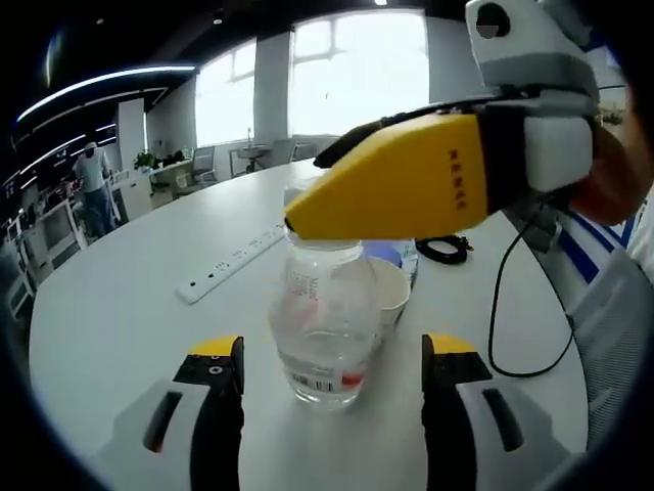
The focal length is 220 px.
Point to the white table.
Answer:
(112, 317)

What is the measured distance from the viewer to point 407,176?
0.044 meters

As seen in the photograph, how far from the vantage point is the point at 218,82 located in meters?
2.663

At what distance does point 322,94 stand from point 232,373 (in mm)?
2856

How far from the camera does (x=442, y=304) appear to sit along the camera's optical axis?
0.251m

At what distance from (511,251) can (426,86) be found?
2217 millimetres

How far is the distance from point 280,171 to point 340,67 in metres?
2.006

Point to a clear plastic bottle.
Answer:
[322, 327]

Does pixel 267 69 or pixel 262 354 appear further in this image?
pixel 267 69

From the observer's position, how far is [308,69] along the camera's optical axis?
6.874 feet

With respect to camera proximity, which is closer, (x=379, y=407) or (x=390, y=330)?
(x=379, y=407)

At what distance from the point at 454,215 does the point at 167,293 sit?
35.4cm

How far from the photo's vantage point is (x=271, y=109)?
2.500 metres

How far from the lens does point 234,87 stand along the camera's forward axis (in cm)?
262.2

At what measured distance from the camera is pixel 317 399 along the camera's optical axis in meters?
0.122

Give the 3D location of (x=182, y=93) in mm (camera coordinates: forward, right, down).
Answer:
(3029, -3366, -3357)

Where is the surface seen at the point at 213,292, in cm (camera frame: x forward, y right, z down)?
(26.3, -16.7, 6.8)

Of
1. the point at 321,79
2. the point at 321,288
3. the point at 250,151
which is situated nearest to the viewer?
the point at 321,288

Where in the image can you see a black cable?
(493, 327)

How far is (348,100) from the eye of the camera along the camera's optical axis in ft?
6.967
